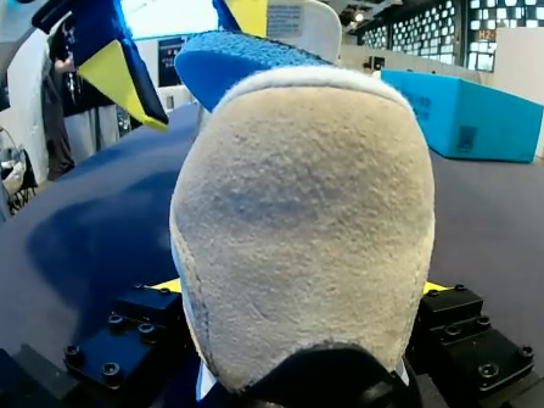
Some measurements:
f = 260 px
Question: Camera distance of the spot at (486,295)?
Answer: about 0.12 m

Question: Could you tell me how far apart the spot at (304,163) and the spot at (439,128) really are?
Answer: about 0.45 m

Question: What depth does the camera see the spot at (446,72) at?
Answer: about 4.59 m

Question: Which lies at a shorter distance from the camera: the spot at (439,128) or the spot at (355,55)?
Answer: the spot at (439,128)

Question: Which is closer to where the photo was taken from, the spot at (345,6) or the spot at (304,163)?
Answer: the spot at (304,163)

